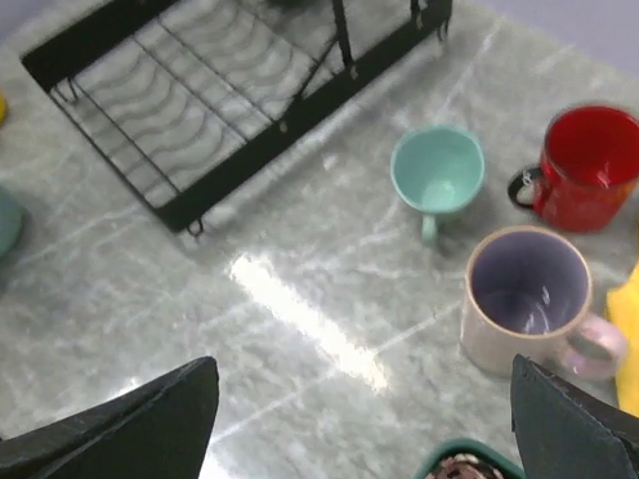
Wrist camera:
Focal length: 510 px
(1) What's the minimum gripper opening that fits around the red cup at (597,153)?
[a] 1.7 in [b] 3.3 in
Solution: b
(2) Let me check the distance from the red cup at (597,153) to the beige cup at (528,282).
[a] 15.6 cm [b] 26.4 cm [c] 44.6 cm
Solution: a
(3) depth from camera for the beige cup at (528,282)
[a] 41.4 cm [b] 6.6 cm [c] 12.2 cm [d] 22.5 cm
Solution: a
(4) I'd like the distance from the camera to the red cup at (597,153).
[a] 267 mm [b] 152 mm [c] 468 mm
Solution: c
